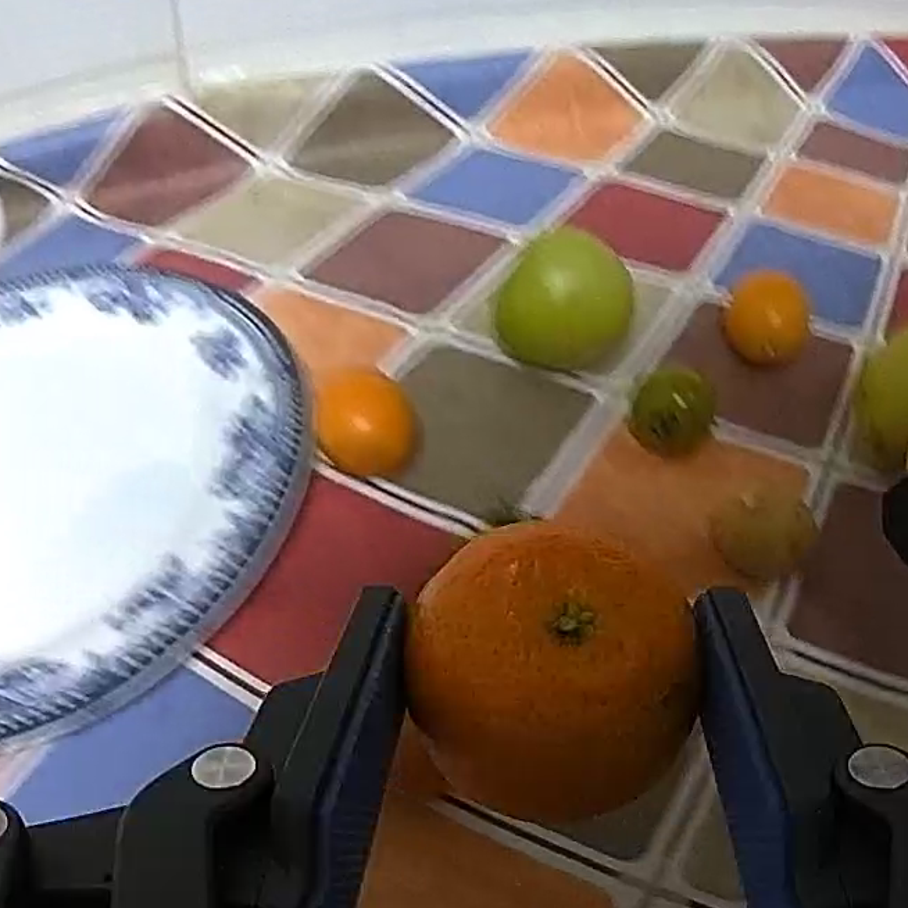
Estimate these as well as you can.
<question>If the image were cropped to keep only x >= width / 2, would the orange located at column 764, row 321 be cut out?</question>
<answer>No</answer>
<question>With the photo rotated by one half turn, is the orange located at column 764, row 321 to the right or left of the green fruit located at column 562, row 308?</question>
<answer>Left</answer>
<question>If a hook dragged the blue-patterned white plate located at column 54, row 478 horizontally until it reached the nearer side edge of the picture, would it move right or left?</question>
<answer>Left</answer>
